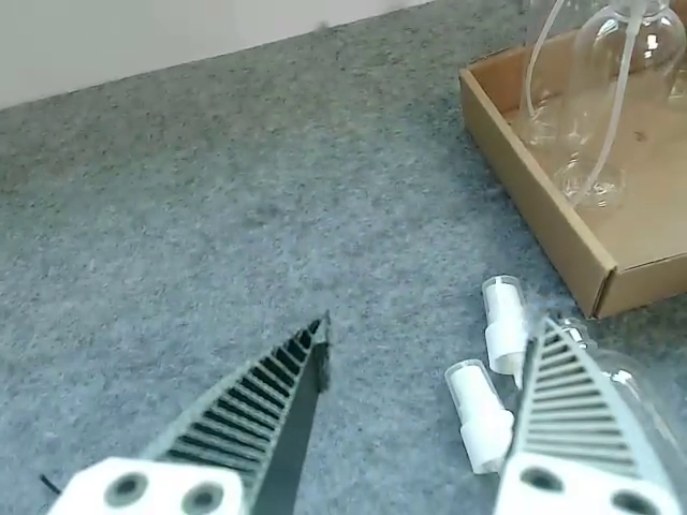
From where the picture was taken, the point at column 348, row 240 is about 27.8 centimeters away.
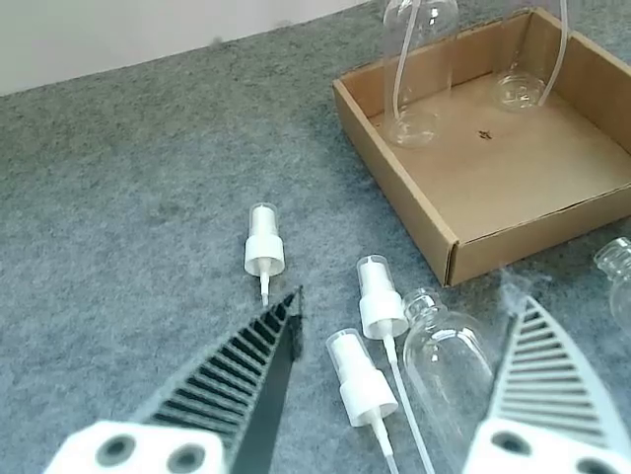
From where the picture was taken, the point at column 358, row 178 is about 29.8 centimeters away.
